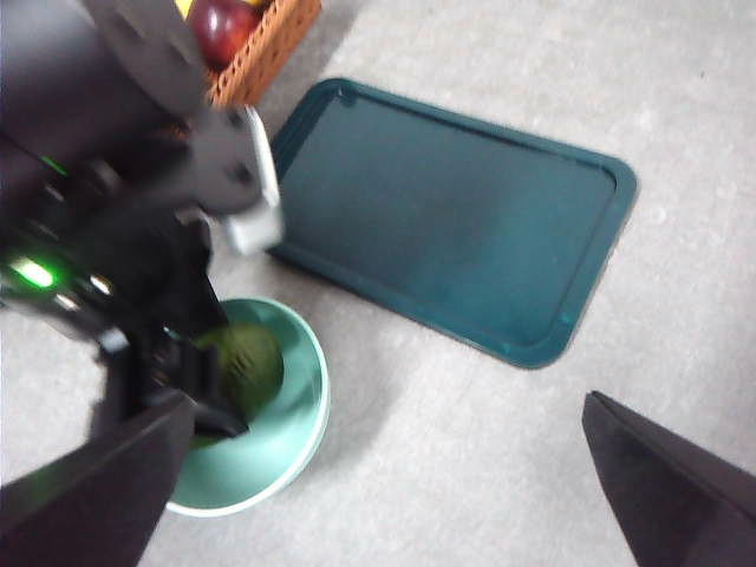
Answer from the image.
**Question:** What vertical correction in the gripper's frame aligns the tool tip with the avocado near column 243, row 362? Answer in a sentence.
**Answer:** The gripper should go 7.1 cm down.

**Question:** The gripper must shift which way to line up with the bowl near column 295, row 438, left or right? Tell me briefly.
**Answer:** From what I can see, left.

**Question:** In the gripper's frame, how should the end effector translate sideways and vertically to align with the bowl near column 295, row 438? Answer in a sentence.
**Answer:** Move the gripper 5.7 cm left and 13.9 cm down.

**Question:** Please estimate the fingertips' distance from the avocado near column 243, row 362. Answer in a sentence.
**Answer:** It measures 18.0 cm.

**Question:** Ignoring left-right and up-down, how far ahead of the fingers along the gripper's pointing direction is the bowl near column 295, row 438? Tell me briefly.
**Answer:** 17.0 cm along the approach axis.

